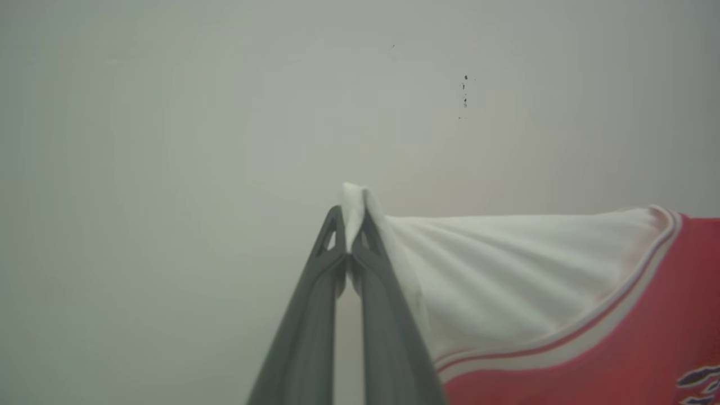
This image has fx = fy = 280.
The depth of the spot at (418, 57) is 433 millimetres.
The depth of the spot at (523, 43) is 450 millimetres.
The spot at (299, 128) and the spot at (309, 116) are 23 millimetres apart.
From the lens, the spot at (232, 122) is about 389 millimetres away.
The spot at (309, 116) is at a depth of 409 millimetres.
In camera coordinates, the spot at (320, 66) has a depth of 408 millimetres.
